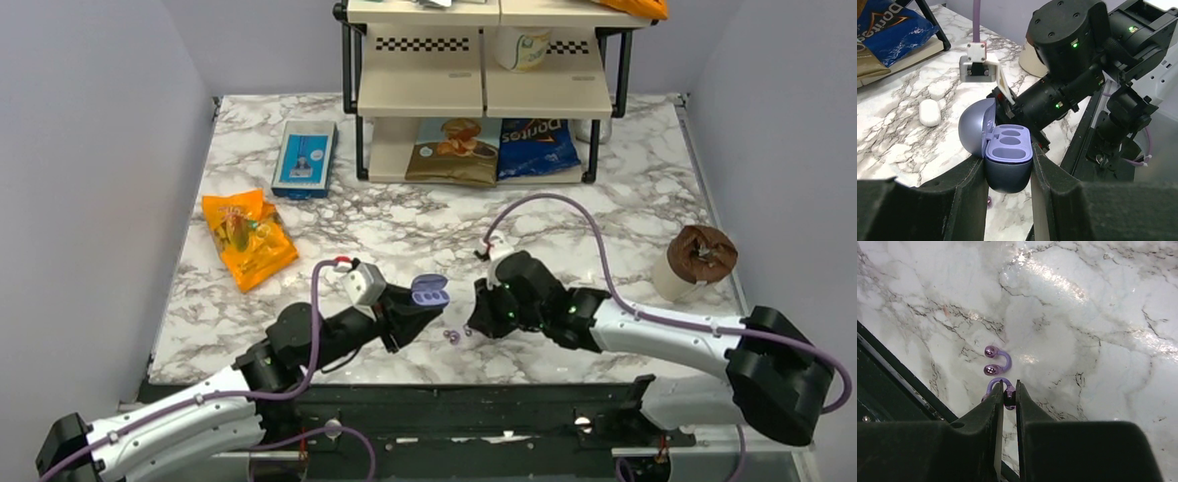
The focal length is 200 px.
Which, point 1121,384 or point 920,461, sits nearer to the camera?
point 920,461

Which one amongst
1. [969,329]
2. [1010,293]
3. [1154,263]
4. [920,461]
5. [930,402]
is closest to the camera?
[920,461]

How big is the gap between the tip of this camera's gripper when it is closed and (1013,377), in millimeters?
47

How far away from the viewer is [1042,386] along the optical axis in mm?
187

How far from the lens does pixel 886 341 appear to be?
24.9 centimetres

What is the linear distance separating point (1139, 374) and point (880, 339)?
0.295 meters

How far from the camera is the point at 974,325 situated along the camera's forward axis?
203 millimetres

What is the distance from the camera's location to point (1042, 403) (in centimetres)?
18.9

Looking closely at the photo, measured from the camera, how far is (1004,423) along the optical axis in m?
0.207

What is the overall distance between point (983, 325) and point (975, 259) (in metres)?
0.065

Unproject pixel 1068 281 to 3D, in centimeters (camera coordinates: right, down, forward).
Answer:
(4.2, -6.9, 16.7)

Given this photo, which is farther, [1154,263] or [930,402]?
[930,402]

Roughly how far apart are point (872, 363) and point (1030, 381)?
223 mm

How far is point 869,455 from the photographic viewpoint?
0.031 meters

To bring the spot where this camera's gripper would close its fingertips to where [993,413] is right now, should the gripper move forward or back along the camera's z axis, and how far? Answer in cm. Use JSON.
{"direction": "back", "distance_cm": 5.8}

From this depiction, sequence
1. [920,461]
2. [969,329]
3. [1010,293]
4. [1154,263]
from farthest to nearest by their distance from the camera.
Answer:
[969,329], [1010,293], [1154,263], [920,461]

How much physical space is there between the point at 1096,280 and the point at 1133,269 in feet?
0.088

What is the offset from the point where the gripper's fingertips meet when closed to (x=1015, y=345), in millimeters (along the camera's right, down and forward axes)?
(3, -35, 42)

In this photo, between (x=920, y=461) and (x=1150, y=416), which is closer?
(x=920, y=461)

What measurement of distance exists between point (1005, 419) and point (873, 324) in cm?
21.1

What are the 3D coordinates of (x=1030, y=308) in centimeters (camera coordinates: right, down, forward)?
(1.1, -4.9, 18.1)

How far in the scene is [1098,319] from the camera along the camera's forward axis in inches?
6.42

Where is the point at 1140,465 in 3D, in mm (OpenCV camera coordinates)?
(18, 16, 29)

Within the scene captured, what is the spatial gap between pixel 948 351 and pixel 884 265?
0.133 m

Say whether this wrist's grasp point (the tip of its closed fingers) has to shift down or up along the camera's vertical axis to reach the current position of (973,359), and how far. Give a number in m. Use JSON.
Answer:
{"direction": "up", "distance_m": 0.023}

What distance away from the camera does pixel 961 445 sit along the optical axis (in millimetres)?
45

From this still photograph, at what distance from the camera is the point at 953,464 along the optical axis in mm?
46
